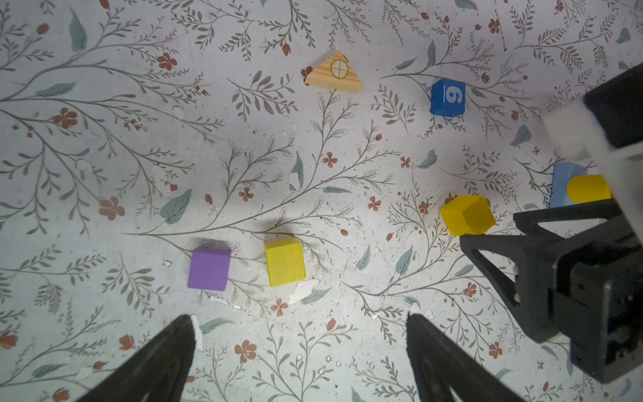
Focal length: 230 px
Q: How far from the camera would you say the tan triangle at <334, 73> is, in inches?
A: about 8.4 in
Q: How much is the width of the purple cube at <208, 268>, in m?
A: about 0.031 m
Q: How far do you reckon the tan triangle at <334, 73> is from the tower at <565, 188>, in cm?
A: about 30.6 cm
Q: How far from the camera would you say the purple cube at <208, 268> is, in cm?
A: about 18.8 cm
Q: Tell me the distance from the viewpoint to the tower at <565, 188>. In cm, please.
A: about 27.0 cm
